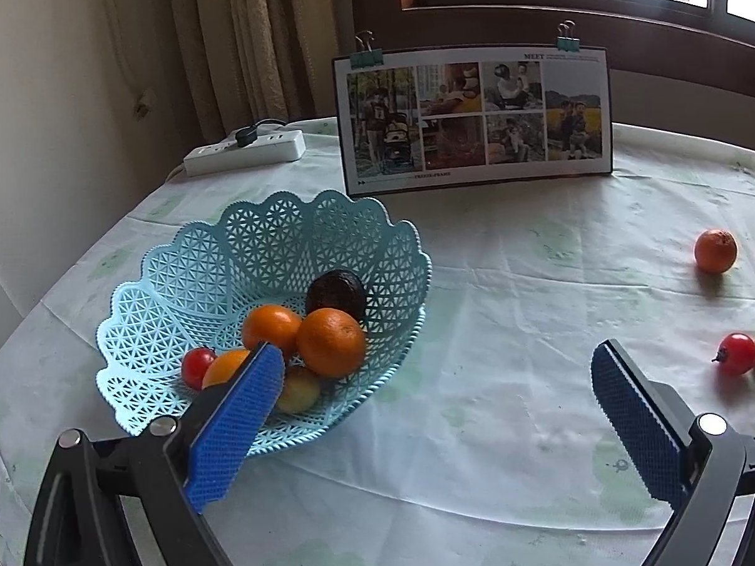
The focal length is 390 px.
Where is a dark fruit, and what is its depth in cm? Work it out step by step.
Location: (335, 294)
Opposite edges: (307, 288), (367, 298)
Size in pixels = sqrt((367 - 307)**2 + (298 - 288)**2) = 61 px
True size ~ 3.9 cm
Distance = focal length * true size / size in pixels = 390 * 3.9 / 61 = 24.9 cm
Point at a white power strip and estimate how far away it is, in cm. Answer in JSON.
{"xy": [245, 150], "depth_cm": 46.6}
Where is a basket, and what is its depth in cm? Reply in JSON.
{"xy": [201, 266], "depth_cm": 25.8}
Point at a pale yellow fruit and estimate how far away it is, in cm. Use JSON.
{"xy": [301, 391], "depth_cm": 18.1}
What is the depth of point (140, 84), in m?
0.60
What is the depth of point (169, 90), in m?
0.67
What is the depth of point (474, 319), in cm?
24.5
